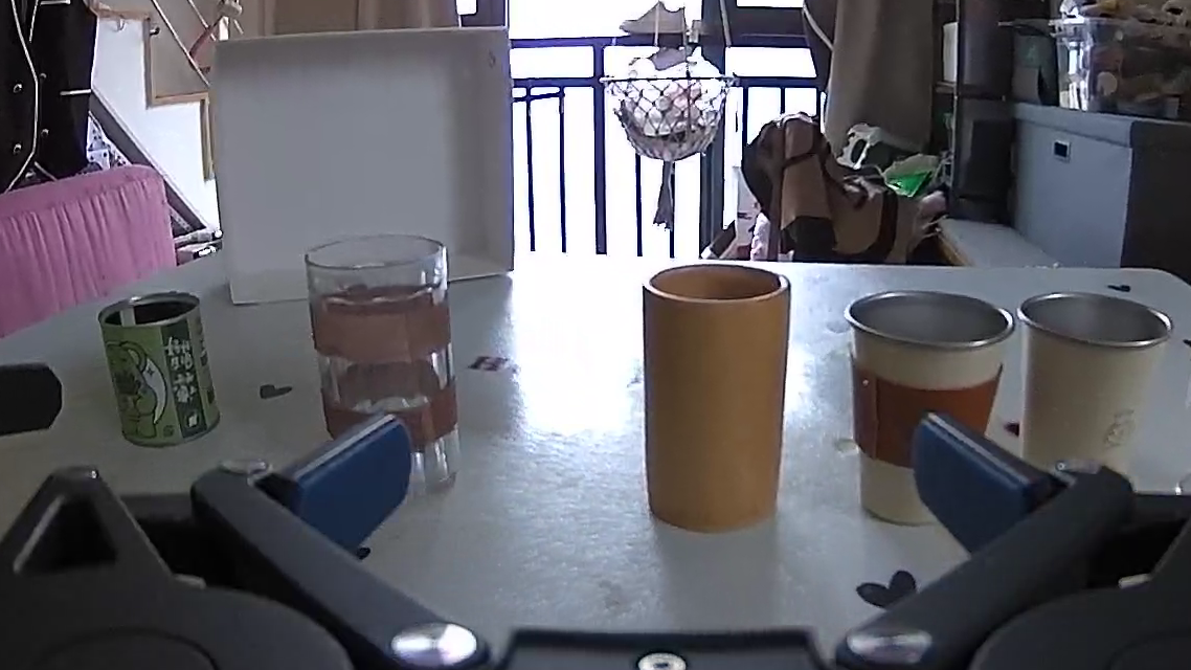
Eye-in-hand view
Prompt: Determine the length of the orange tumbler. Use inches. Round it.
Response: 5 inches.

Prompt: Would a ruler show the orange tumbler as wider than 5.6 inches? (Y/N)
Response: N.

